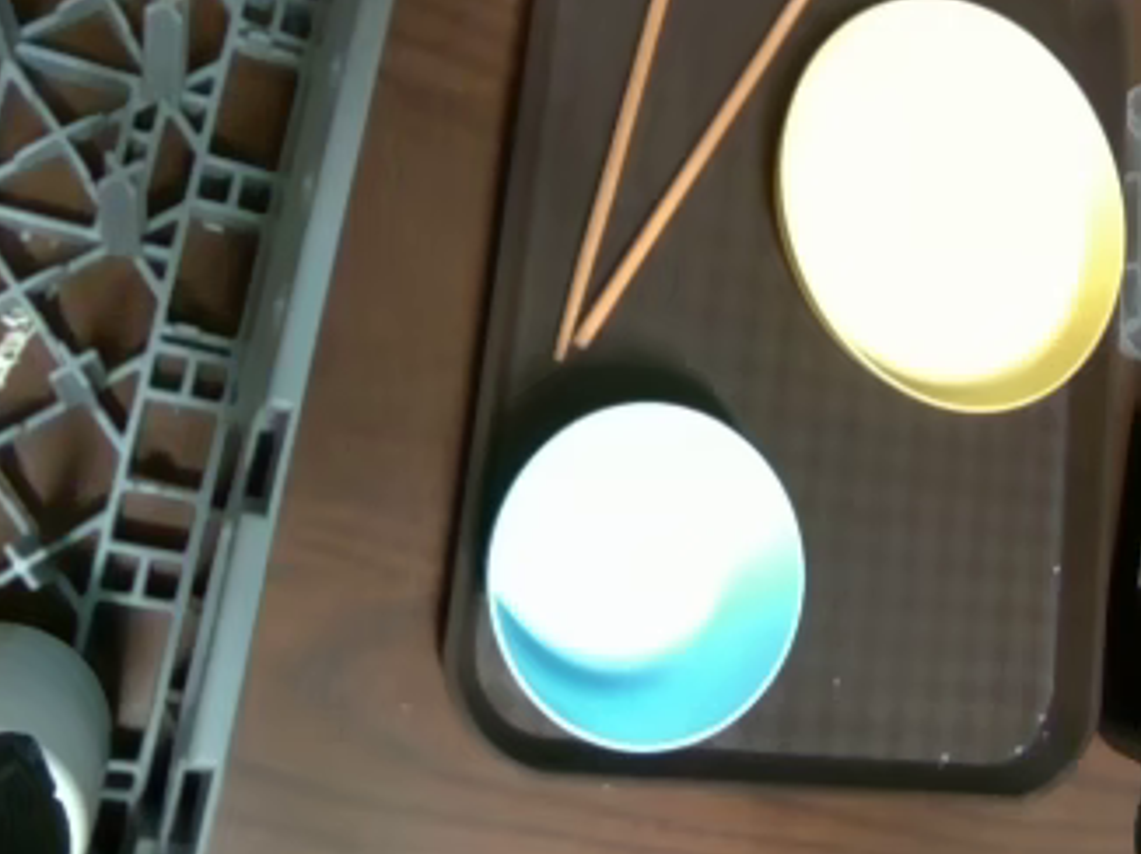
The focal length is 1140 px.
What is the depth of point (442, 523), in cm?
42.6
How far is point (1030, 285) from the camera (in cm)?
53.0
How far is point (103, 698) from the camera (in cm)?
36.6
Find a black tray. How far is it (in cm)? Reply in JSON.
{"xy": [936, 684], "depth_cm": 49.4}
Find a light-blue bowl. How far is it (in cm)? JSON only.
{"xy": [649, 701], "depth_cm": 42.1}
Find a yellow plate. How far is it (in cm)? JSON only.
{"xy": [950, 211], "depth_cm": 52.0}
